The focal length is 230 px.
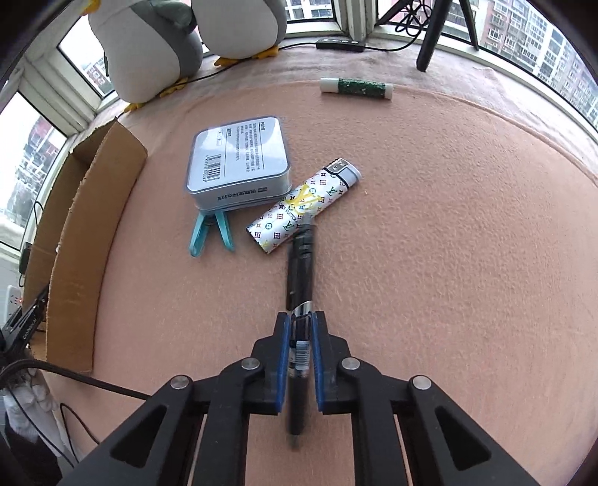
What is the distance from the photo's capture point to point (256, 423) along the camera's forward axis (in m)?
0.12

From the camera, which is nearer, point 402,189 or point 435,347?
point 435,347

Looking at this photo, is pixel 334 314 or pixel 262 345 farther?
pixel 334 314

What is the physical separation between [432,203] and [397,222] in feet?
0.11

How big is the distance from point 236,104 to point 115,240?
7.56 inches

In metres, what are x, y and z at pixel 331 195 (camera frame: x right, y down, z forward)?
(0.020, -0.041, 0.142)

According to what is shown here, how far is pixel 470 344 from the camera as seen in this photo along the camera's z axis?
0.11 meters

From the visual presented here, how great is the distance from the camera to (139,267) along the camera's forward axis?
6.50 inches

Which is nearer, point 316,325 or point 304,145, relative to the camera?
point 316,325

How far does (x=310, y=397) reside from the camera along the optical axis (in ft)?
0.39

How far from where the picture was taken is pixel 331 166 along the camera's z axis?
146mm

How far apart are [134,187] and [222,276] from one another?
6.47 inches

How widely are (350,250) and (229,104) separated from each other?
0.686ft

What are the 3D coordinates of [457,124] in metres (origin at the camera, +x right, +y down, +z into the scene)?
(0.150, -0.129, 0.154)

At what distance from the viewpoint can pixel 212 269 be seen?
152 millimetres

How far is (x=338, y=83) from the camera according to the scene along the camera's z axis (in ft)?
0.56

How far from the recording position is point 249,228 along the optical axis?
0.14 m
